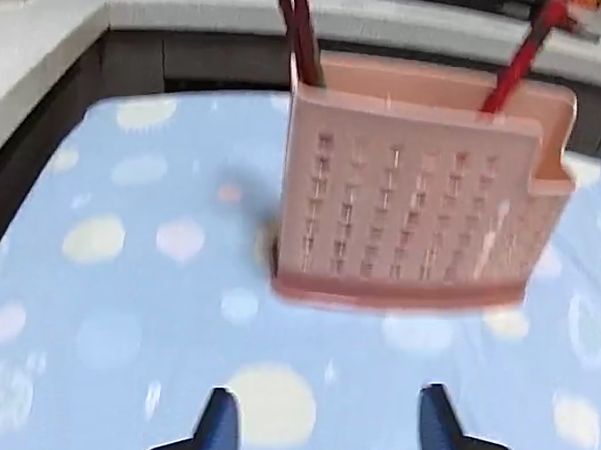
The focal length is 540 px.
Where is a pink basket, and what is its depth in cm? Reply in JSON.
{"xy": [414, 200], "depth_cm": 30.6}
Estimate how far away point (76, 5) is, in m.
0.607
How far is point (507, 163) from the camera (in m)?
0.290
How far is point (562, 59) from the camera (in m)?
0.715
